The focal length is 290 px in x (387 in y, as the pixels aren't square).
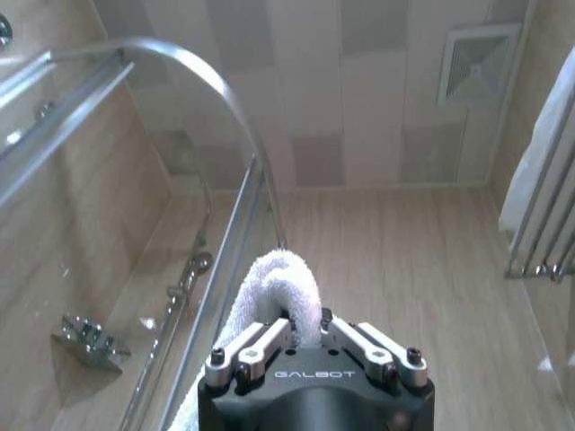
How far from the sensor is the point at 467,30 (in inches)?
47.93

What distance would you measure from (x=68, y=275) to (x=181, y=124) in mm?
802

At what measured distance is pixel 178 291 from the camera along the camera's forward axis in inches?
57.88

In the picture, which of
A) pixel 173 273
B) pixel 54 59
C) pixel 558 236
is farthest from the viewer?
pixel 173 273

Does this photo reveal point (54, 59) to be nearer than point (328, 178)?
Yes

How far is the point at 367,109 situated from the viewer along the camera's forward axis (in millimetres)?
1466

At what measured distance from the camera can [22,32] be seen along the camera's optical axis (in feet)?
3.800

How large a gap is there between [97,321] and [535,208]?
1.805 metres

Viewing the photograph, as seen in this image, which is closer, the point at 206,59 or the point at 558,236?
the point at 558,236

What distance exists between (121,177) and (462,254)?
5.814 feet

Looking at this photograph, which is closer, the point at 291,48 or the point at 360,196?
the point at 291,48

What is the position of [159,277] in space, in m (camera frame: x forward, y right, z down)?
(1.604, -0.722, 0.231)

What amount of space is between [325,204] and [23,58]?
144.7 cm

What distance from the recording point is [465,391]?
3.423ft

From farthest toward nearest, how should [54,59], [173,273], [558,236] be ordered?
[173,273] → [54,59] → [558,236]

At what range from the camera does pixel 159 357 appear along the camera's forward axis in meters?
1.329

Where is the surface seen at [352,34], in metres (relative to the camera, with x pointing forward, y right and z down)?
(1.299, 0.279, -0.627)

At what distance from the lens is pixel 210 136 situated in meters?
1.694

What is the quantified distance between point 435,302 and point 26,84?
5.875 ft

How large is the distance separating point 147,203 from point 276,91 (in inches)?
37.31

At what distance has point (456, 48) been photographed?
1.255 m

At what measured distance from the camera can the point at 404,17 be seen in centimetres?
123.0

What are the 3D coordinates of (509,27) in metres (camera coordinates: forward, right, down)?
(1.184, 0.899, -0.596)
